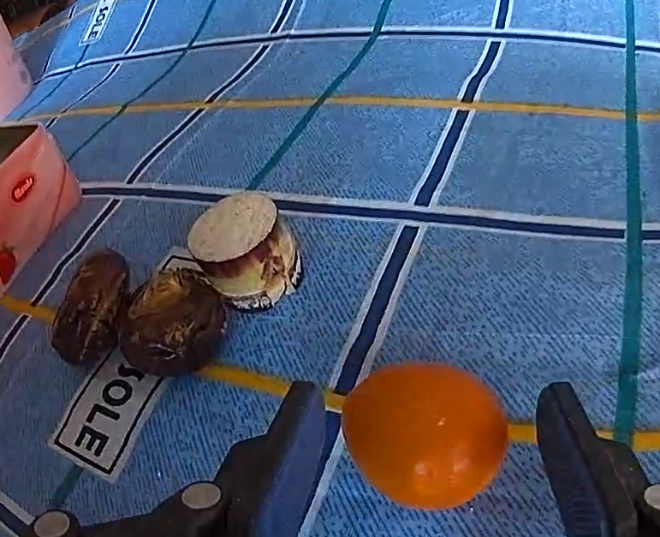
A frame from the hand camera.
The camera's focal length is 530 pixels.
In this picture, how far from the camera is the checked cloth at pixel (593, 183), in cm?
17.9 centimeters.
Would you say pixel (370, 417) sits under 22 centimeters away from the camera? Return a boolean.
True
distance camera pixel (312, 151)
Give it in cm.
24.0 centimeters.
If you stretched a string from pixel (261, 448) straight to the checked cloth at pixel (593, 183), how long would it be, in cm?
15.5 centimeters.
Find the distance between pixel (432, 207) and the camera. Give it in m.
0.193 meters.
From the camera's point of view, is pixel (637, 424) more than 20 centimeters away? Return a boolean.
False
